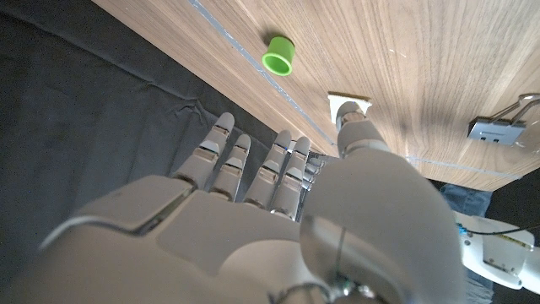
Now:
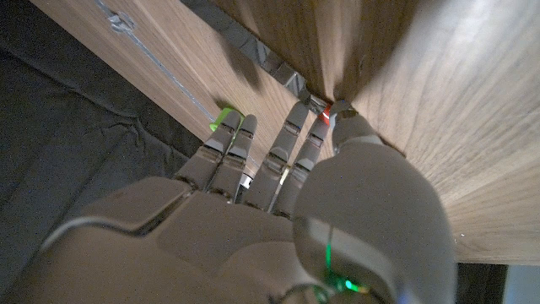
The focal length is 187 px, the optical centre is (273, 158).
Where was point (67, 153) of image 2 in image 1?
[157, 134]
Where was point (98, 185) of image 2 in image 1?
[181, 159]
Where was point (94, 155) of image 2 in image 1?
[175, 134]
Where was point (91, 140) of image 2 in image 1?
[170, 122]
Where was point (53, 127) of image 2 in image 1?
[145, 115]
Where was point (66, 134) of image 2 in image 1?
[153, 120]
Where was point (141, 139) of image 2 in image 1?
[203, 117]
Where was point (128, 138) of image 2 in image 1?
[194, 118]
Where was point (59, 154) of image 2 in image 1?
[153, 136]
